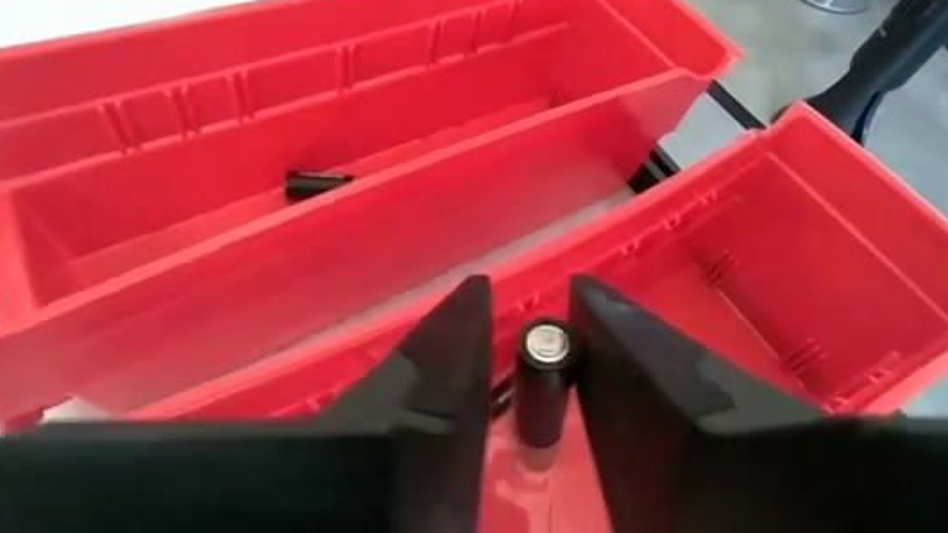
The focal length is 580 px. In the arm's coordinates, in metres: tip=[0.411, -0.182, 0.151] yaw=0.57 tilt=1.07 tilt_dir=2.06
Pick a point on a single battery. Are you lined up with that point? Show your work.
Single battery: at (544, 360)
Going straight down, the gripper lands at: (451, 501)
Error right in the image ~ 0.001 m
Error up in the image ~ -0.014 m (measured parallel to the ground, though from here the point appears above the landing spot)
Image right, in the arm's axes = (cos(yaw), sin(yaw)) = (cos(0.57), sin(0.57)) = (0.842, 0.540)
Image up, in the arm's axes = (-sin(yaw), cos(yaw)) = (-0.540, 0.842)
Move = error right * image right + error up * image up = 0.001 * (0.842, 0.540) + (-0.014) * (-0.540, 0.842) = (0.008, -0.011) m
New position = tip + move = (0.411, -0.182) + (0.008, -0.011) = (0.419, -0.193) m
Length of the move = sqrt(0.008**2 + (-0.011)**2) = 0.014 m
Lined up (within 0.02 m)? 0.014 < 0.02, so yes
